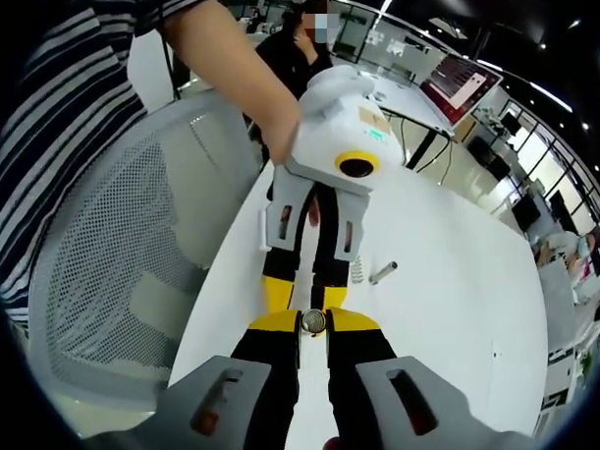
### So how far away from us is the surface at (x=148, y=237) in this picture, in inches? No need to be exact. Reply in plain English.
Relative to the camera, the surface at (x=148, y=237) sits at a depth of 8 inches.

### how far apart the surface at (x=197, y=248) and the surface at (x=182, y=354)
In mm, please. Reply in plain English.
The distance separating the surface at (x=197, y=248) and the surface at (x=182, y=354) is roughly 154 millimetres.

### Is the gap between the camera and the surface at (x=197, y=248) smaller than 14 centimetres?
No.

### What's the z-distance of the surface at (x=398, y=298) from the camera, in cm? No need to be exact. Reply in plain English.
From where the picture was taken, the surface at (x=398, y=298) is about 29 centimetres away.

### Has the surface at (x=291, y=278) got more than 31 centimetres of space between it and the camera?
No.

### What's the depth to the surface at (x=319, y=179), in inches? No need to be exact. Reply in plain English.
Measured from the camera, the surface at (x=319, y=179) is 6 inches away.

